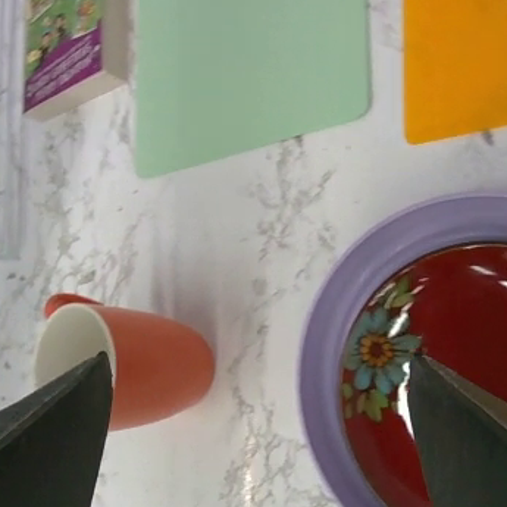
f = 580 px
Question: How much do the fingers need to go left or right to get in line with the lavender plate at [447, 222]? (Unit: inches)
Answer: Right 4.0 in

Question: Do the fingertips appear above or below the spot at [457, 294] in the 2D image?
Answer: Below

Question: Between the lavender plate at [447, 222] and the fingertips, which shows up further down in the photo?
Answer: The fingertips

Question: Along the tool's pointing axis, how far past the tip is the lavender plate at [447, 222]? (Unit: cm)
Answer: 14.8 cm

